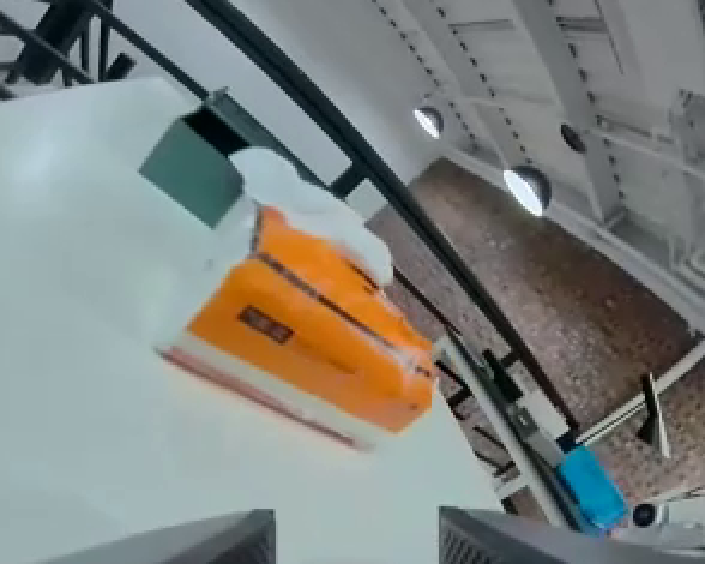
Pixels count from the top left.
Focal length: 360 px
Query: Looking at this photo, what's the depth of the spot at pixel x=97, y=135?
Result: 26 centimetres
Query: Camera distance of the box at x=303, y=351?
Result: 16 centimetres
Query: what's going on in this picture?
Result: a tilted, slightly blurry view from a gripper shows an orange and white package on a white table, with a dark green box behind it and a room with ceiling lamps in the background.
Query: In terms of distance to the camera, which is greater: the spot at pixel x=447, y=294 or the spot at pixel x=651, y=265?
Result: the spot at pixel x=447, y=294
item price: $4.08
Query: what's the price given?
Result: $4.08
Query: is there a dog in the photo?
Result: no, there isn't
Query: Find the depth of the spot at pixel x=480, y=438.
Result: 258 centimetres
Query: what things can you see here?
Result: orange and white package, dark green box, white table, ceiling lamps, brick wall, bright blue object, gripper fingers
